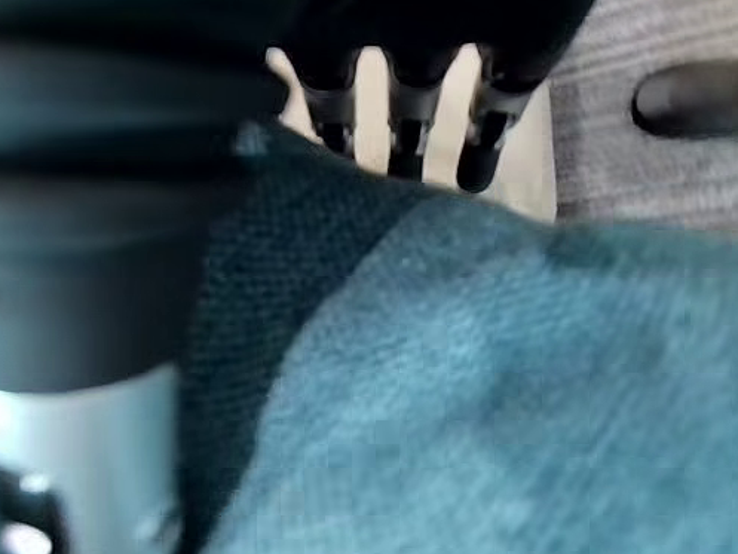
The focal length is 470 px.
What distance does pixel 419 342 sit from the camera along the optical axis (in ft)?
0.257

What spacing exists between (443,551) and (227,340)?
4.8 centimetres

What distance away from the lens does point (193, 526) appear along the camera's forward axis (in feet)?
0.265

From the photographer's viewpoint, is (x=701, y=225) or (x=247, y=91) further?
(x=701, y=225)

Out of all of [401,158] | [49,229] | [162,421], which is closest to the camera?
[49,229]

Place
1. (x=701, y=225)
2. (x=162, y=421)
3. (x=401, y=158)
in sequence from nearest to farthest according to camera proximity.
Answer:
(x=162, y=421) < (x=401, y=158) < (x=701, y=225)

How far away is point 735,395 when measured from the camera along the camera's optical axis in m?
0.068

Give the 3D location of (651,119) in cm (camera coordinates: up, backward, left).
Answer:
(13.1, -38.8, -23.5)

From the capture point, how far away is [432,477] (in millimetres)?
71

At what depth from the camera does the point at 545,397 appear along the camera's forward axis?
0.073 metres

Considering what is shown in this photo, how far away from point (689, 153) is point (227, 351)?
0.448 meters

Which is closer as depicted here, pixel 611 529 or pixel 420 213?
pixel 611 529

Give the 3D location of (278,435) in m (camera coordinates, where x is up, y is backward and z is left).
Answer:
(-0.027, -0.081, 0.016)

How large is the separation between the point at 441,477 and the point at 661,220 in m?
0.426

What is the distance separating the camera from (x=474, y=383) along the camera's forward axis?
0.245ft

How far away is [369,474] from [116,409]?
0.125 feet

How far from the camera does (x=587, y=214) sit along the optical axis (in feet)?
1.416

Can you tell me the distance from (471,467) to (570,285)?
0.033m

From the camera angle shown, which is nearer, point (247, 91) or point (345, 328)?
point (247, 91)

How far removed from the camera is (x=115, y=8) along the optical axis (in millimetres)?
41

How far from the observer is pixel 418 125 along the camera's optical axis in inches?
5.76

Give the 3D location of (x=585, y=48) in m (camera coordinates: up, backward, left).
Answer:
(0.206, -0.421, -0.196)

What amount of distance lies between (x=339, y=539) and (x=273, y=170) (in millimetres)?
67
